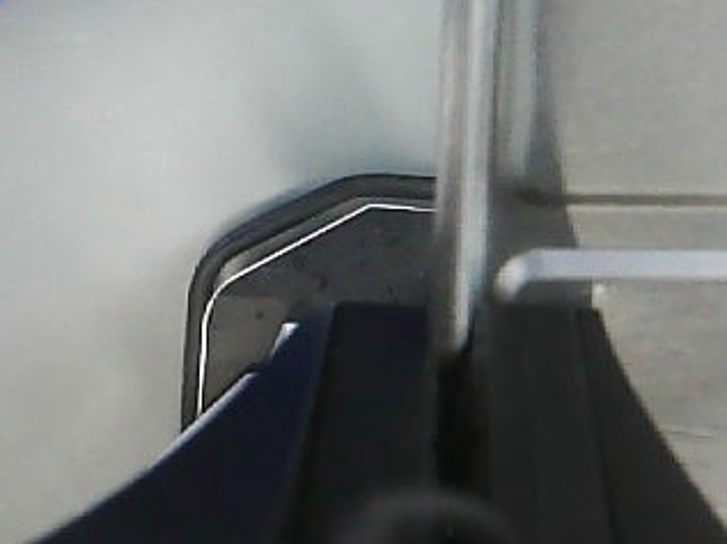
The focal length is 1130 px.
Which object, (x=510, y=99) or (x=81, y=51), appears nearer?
(x=510, y=99)

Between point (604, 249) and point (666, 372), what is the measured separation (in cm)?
1.6

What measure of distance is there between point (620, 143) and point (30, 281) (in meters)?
0.88

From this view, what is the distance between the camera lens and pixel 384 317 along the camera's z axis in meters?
0.12

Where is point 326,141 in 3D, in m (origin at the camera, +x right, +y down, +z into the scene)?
(-0.032, -0.112, 0.972)

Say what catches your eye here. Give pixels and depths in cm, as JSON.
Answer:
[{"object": "grey tabletop", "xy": [1, 193], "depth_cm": 94.3}]

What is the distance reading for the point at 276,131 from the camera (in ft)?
3.12

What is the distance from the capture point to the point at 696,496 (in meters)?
0.09

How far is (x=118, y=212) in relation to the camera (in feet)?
3.15

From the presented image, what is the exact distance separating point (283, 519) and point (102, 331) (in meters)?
0.94

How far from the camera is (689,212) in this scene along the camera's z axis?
0.13 metres

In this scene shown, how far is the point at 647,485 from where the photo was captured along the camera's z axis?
0.09m

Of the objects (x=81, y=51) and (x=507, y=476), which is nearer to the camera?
(x=507, y=476)

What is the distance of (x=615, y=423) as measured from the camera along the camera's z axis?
0.09 meters

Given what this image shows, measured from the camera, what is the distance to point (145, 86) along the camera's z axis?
93.2 centimetres

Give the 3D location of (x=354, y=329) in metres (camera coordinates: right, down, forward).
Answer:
(-0.001, 0.006, 0.113)

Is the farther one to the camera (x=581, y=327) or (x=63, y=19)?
(x=63, y=19)

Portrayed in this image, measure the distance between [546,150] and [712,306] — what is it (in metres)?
0.03
